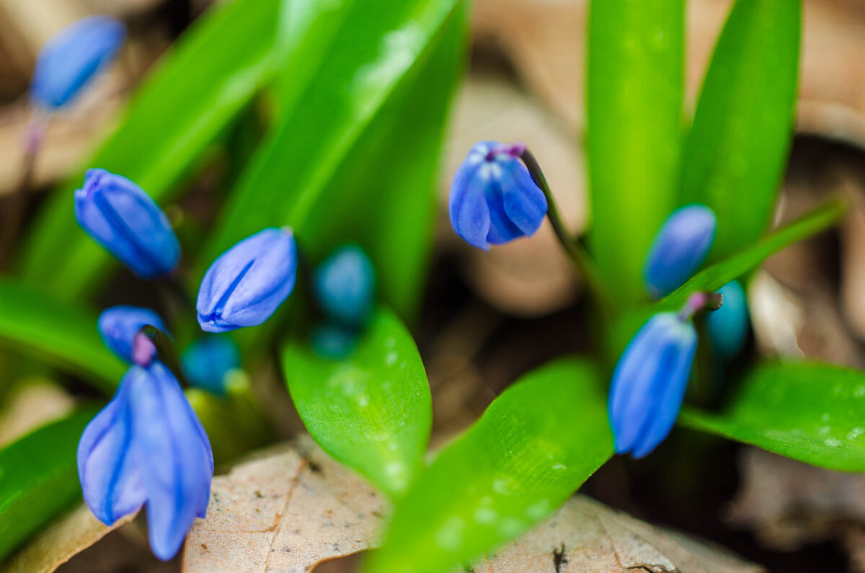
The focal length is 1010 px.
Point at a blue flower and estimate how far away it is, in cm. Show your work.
Position in the image: (147, 459)
Edges: (135, 367), (163, 559)
Size in pixels = √((163 − 135)² + (559 − 367)²) = 194 px
Real size ≈ 1.5 cm
Depth = focal length × real size / size in pixels = 1010 × 1.5 / 194 = 7.8 cm
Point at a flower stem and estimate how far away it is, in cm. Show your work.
Position in the image: (567, 237)
Edges: (522, 147), (607, 310)
Size in pixels = √((607 − 522)² + (310 − 147)²) = 184 px
Real size ≈ 1.7 cm
Depth = focal length × real size / size in pixels = 1010 × 1.7 / 184 = 9.3 cm
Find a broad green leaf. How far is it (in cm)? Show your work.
Position in the image: (727, 270)
Edges: (608, 339), (847, 202)
Size in pixels = √((847 − 608)² + (339 − 202)²) = 275 px
Real size ≈ 2.5 cm
Depth = focal length × real size / size in pixels = 1010 × 2.5 / 275 = 9.2 cm
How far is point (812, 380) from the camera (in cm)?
9.4
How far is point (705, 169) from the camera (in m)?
0.101
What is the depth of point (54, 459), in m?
0.096
